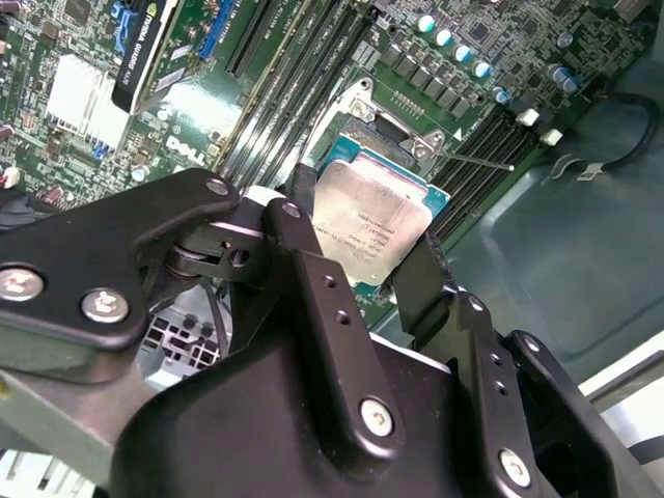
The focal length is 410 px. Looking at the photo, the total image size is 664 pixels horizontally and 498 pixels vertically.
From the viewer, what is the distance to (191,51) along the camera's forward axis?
20.6 cm

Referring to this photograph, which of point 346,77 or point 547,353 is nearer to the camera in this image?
point 547,353

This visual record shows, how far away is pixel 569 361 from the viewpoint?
0.176m

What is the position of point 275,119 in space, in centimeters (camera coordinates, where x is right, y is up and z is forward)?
(-3.4, 7.7, 25.2)

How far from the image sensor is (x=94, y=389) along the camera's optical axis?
0.204ft

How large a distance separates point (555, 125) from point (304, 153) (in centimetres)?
15.6

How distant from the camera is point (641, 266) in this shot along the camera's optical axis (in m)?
0.171

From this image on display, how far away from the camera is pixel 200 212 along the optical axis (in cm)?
9.7

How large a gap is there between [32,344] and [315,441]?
0.043 metres

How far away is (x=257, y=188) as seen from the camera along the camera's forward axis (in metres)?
0.126

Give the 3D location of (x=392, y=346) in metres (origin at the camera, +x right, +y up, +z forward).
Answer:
(0.014, -0.023, 0.094)

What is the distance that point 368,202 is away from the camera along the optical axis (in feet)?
0.473

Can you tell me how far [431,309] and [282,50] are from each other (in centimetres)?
17.5

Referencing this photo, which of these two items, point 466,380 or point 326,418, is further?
point 466,380

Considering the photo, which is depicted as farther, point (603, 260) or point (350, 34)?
point (350, 34)

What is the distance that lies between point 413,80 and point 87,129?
201 mm

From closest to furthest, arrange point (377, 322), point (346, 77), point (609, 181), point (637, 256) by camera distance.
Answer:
1. point (637, 256)
2. point (609, 181)
3. point (346, 77)
4. point (377, 322)

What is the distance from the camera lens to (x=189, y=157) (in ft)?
0.882

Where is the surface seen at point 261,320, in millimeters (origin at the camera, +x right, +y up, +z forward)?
(-16, -17, 96)

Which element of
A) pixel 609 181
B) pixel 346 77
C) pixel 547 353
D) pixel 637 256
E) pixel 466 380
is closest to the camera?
pixel 466 380

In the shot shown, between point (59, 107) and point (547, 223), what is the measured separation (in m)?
0.296

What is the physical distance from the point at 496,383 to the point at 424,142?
19.3cm

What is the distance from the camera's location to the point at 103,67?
239 millimetres
